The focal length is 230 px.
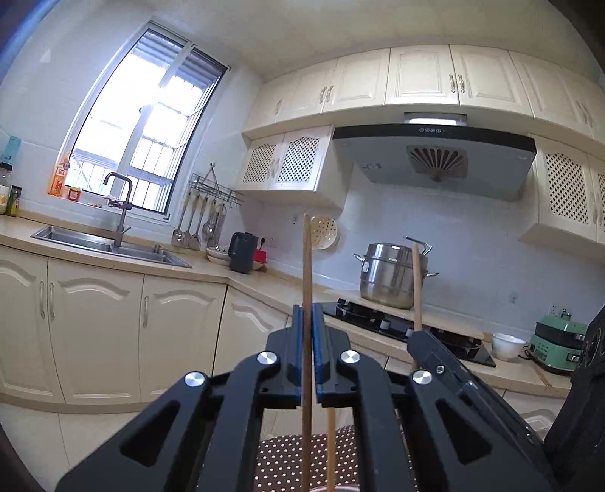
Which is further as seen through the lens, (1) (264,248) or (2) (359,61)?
(1) (264,248)

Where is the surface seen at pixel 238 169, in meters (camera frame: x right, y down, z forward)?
(-0.501, -0.632, 1.639)

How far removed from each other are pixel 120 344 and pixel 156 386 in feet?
1.016

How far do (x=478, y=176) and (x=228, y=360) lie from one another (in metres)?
1.517

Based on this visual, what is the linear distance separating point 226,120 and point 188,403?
1.816 metres

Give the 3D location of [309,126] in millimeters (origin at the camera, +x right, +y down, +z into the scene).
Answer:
(31, -788, 1305)

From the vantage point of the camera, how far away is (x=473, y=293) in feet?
3.057

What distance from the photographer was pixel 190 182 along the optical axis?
1365 millimetres

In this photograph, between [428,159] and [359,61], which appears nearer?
[428,159]

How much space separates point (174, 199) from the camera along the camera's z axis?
134.8cm

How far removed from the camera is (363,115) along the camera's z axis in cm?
103.9

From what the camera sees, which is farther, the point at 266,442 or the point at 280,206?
the point at 280,206

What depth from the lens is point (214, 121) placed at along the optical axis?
4.543ft

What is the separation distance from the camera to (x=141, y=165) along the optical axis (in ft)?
3.784

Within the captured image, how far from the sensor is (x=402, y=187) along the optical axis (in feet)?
4.090

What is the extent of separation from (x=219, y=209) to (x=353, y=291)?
3.581ft

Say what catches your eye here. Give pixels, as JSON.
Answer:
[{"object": "chopstick", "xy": [307, 265]}]

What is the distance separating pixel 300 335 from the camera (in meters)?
0.098
